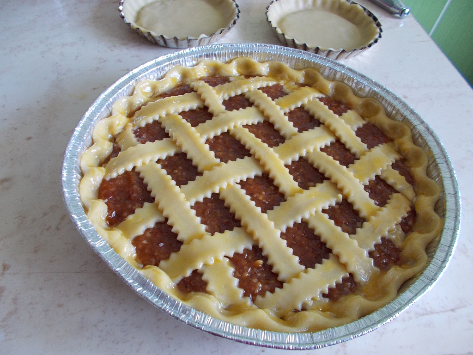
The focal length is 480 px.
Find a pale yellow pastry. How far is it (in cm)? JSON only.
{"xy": [261, 194], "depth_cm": 36.2}
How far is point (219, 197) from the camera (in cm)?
35.7
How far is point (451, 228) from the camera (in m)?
0.341
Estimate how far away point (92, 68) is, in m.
0.482
